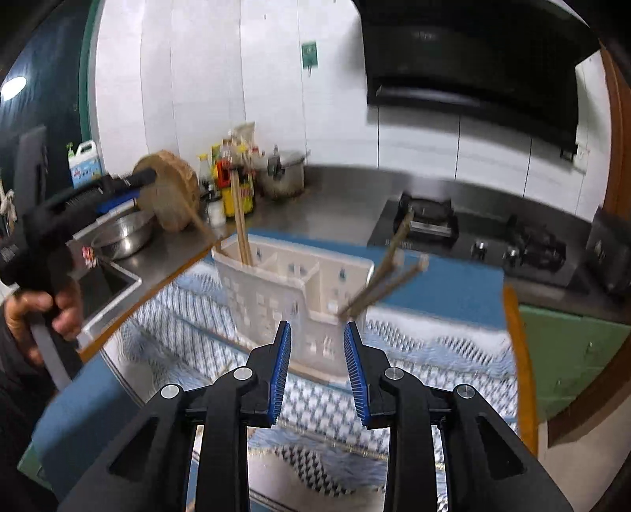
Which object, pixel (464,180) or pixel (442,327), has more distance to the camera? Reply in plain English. Comparing pixel (442,327) and pixel (464,180), the more distant object is pixel (464,180).
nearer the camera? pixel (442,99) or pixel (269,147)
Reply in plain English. Checking pixel (442,99) against pixel (269,147), the one with less depth is pixel (442,99).
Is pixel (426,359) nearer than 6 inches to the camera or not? no
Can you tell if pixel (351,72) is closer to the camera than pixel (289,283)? no
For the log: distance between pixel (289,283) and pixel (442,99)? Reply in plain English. A straight line from pixel (289,283) to pixel (442,99) would be 35.3 inches long.
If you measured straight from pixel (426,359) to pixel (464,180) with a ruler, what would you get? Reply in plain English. The Euclidean distance from pixel (426,359) to pixel (464,180) measures 32.7 inches.
